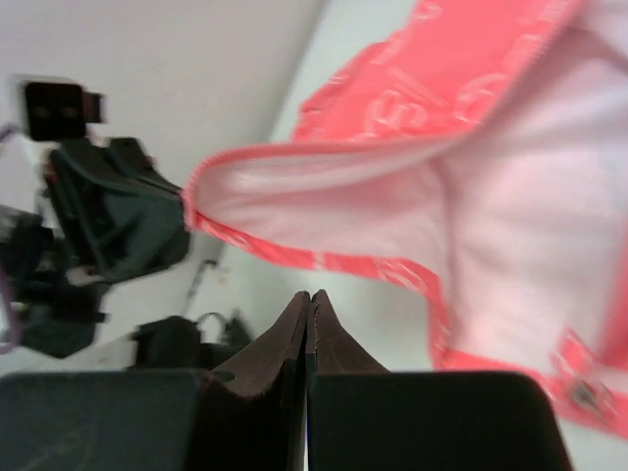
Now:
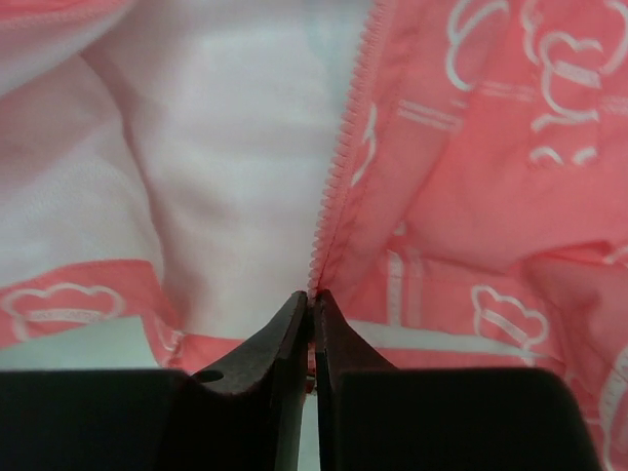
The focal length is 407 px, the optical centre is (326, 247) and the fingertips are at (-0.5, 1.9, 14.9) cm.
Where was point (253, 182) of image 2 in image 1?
[535, 250]
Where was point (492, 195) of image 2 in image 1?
out of view
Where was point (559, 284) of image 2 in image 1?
out of view
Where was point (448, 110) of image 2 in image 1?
out of view
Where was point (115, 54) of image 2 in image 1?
[453, 164]
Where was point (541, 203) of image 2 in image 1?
out of view
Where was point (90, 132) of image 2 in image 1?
[423, 205]
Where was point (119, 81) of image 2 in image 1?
[452, 180]
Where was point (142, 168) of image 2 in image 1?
[452, 231]
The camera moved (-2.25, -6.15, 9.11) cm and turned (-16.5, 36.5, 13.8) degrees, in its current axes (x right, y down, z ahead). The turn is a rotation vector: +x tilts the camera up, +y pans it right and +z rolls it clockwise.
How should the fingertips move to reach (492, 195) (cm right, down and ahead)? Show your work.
Match in image 1: out of view, so can't triangulate
Estimated depth ≈ 15.6 cm
Right of the camera = (x - centre x) × depth / focal length = (492 - 326) × 15.6 / 407 = 6.4 cm
Down from the camera = (y - centre y) × depth / focal length = (195 - 247) × 15.6 / 407 = -2.0 cm
Offset = (right, down, depth) - fingertips = (6.4, -2.0, 15.6) - (-0.5, 1.9, 14.9) = (6.9, -3.9, 0.7) cm
Would the fingertips close on that exact spot? no
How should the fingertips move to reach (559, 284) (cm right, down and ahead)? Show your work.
Match in image 1: out of view, so can't triangulate
Estimated depth ≈ 15.6 cm
Right of the camera = (x - centre x) × depth / focal length = (559 - 326) × 15.6 / 407 = 8.9 cm
Down from the camera = (y - centre y) × depth / focal length = (284 - 247) × 15.6 / 407 = 1.4 cm
Offset = (right, down, depth) - fingertips = (8.9, 1.4, 15.6) - (-0.5, 1.9, 14.9) = (9.4, -0.5, 0.7) cm
Would the fingertips close on that exact spot? no
